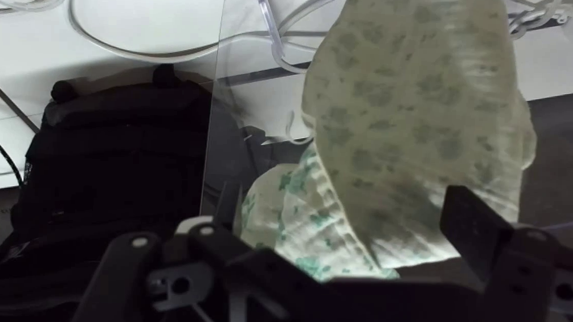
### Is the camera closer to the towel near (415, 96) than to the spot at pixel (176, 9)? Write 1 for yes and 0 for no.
1

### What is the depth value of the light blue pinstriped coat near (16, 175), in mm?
I can't spot any light blue pinstriped coat.

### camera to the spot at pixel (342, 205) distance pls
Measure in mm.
Roughly 187 mm

